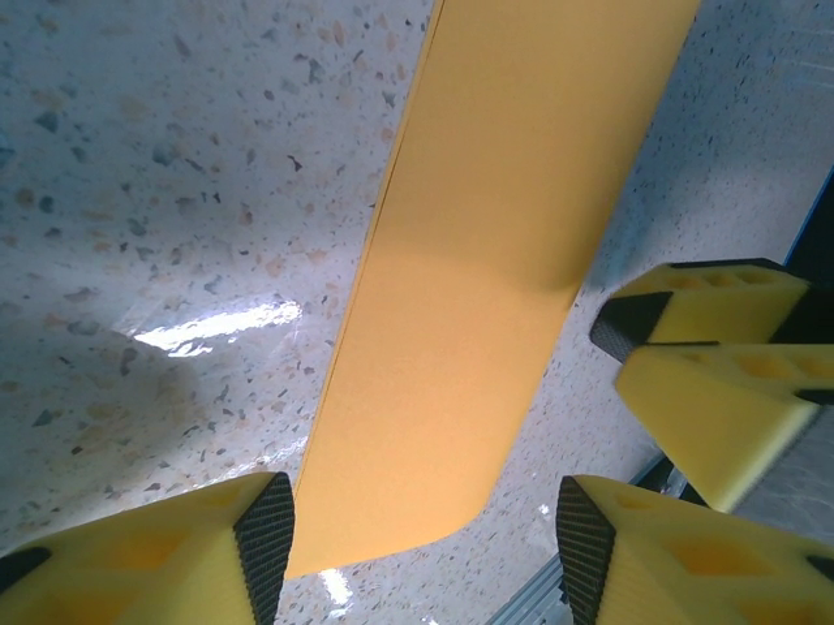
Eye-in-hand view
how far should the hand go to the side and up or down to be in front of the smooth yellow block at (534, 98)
right: 1.1 in, up: 2.5 in
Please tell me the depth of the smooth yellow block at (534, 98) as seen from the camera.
approx. 4.9 in
